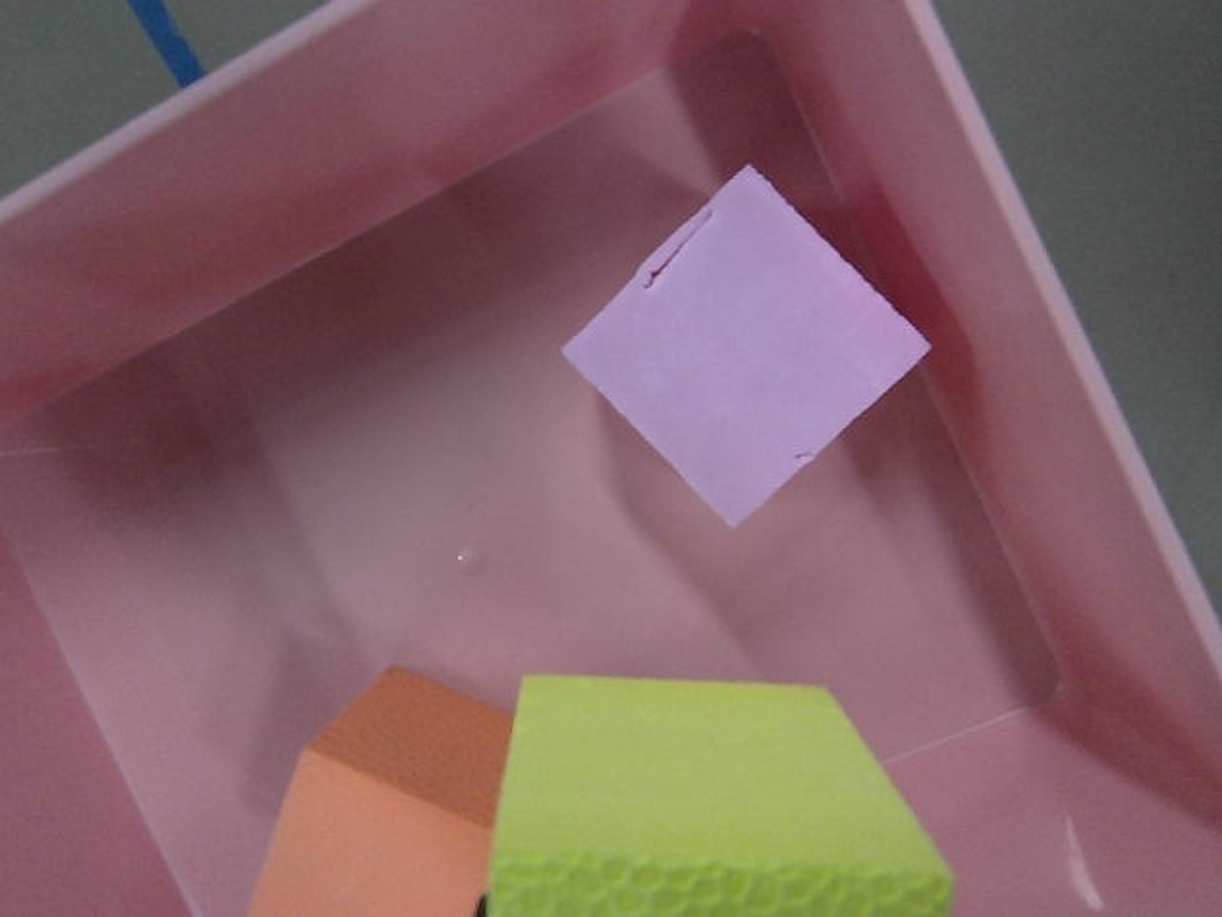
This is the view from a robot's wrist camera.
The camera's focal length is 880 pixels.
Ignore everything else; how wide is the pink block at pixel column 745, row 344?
about 6.1 centimetres
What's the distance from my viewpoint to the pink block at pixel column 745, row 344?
about 20.7 centimetres
